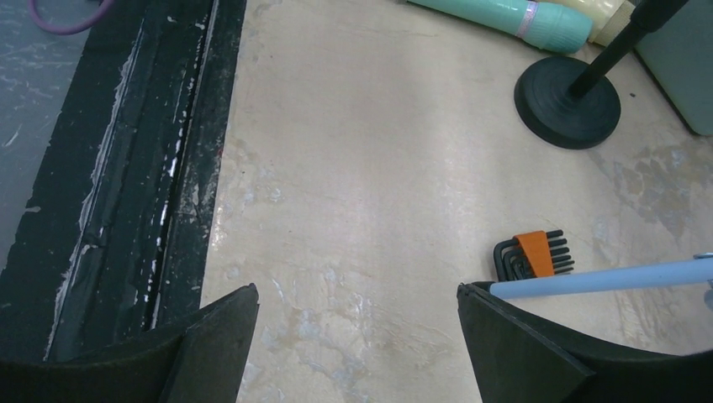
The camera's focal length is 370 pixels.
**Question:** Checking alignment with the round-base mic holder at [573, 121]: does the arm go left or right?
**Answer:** Right

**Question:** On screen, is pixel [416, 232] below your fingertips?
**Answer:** No

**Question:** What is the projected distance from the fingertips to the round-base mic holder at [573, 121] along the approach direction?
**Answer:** 0.238 m

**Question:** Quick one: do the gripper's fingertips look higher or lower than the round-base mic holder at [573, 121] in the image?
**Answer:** Lower

